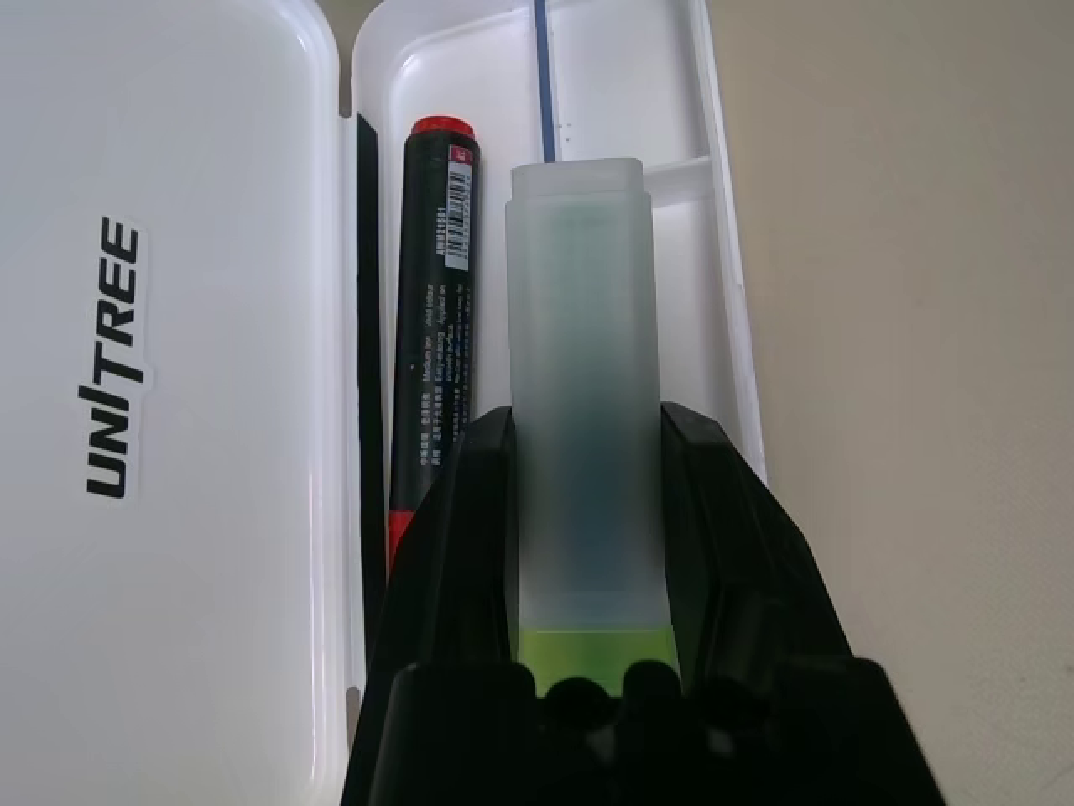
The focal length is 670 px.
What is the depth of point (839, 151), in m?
0.148
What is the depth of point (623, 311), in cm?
11.0
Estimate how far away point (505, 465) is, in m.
0.096
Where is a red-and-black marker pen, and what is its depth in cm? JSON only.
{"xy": [433, 323], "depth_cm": 14.9}
